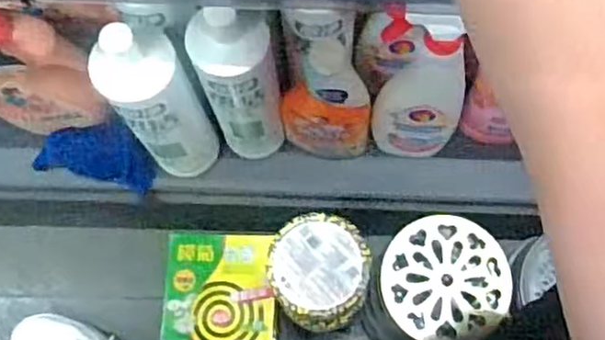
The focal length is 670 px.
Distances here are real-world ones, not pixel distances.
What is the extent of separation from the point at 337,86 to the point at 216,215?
0.292 metres

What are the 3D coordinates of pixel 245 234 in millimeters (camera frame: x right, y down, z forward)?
(-73, 84, 866)

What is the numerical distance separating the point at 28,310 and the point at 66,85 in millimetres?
378

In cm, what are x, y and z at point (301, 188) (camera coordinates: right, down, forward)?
(-0.1, 2.3, 82.0)

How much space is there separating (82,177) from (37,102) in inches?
3.99

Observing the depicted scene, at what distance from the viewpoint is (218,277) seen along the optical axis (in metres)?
0.856

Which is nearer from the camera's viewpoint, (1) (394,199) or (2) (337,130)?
(2) (337,130)

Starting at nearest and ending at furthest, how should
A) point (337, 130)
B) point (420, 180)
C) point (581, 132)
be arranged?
point (581, 132) < point (337, 130) < point (420, 180)

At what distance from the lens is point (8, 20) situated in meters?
0.648

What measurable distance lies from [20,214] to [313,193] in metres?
0.336

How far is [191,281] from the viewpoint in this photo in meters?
0.853

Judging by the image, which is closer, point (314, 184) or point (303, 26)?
point (303, 26)

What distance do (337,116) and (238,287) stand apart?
0.291 meters

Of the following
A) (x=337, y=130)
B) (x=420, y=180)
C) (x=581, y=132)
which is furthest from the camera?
(x=420, y=180)

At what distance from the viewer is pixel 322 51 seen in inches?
23.17

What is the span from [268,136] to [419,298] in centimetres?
23.8

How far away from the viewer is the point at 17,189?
2.532 ft

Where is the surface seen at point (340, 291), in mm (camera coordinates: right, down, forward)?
(38, 122, 662)

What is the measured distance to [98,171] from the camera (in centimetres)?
78.9

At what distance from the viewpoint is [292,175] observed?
811mm

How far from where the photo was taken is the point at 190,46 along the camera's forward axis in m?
0.594

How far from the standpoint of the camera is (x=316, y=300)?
2.171 ft
